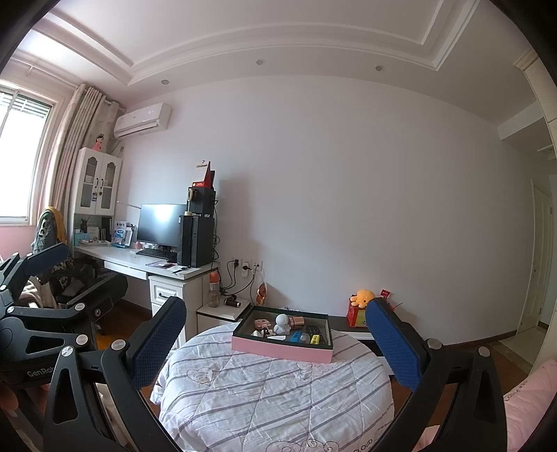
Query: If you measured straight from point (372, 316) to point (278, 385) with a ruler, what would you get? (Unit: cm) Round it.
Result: 41
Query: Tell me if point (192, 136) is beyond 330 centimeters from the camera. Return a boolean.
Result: False
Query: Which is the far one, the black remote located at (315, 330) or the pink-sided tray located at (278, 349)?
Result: black remote
